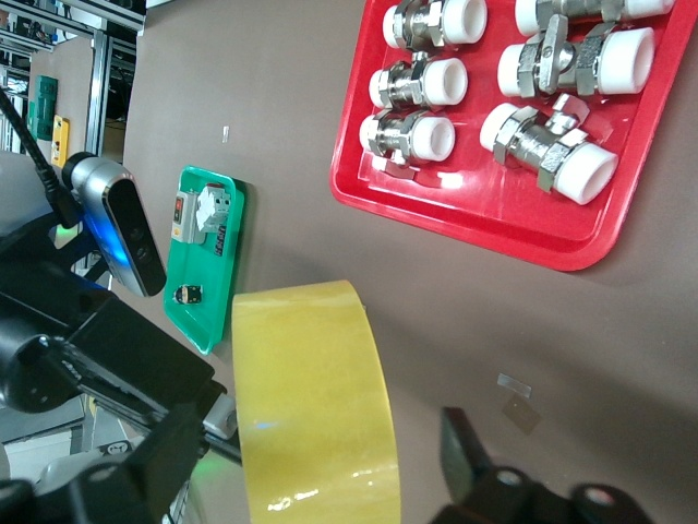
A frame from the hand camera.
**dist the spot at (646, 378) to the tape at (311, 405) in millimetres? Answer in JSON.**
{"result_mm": 266}

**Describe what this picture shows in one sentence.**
A robot's workspace with a large yellow roll, a red tray of metal valves with white caps, and a small green tray of parts on a grey-brown surface.

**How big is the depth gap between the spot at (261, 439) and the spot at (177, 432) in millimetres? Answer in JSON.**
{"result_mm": 34}

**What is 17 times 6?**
102

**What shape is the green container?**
It is a long rectangle with rounded corners.

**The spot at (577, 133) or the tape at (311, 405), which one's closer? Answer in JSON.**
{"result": "tape at (311, 405)"}

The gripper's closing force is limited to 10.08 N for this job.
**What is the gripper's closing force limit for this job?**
The closing force limit is 10.08 N.

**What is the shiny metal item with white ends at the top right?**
It looks like a metal valve with white caps on its ends.

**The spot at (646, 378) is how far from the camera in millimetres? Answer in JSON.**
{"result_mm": 303}

